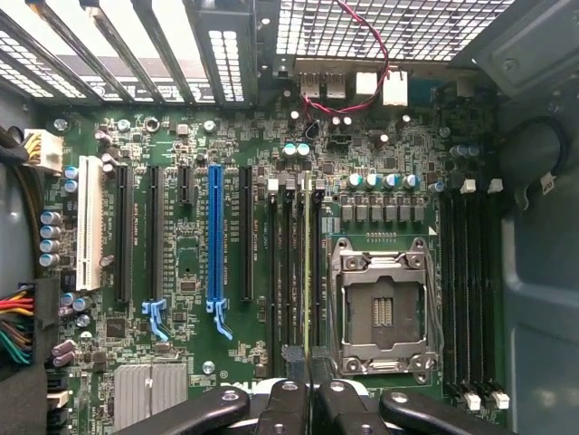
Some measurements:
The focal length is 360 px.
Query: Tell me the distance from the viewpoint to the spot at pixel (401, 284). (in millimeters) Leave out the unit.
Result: 251
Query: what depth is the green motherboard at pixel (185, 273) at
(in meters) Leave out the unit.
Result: 0.243
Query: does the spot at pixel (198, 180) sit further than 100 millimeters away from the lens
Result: Yes.
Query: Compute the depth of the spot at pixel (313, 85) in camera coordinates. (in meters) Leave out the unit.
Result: 0.239
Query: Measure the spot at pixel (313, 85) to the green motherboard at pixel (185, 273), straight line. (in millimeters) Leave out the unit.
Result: 154
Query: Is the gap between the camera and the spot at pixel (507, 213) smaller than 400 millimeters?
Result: Yes.
